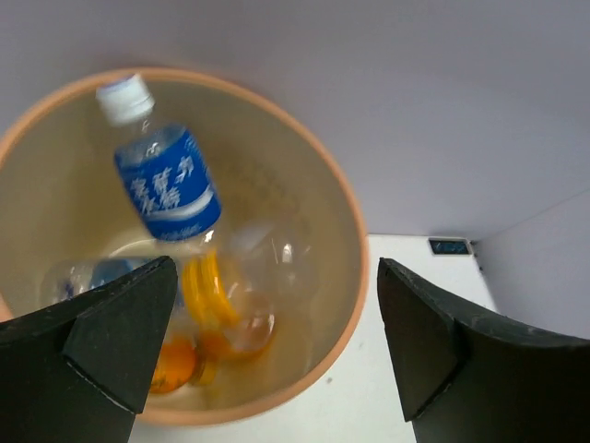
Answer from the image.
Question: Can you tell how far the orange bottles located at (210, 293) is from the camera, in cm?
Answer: I'd say 26 centimetres.

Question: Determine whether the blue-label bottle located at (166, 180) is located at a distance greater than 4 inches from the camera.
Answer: yes

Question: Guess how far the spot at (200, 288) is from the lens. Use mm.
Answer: About 258 millimetres.

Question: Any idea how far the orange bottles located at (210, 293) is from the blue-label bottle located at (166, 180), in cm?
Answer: Roughly 8 centimetres.

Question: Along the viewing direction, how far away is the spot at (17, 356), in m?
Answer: About 0.06 metres from the camera.

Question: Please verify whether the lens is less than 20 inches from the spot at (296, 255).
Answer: yes

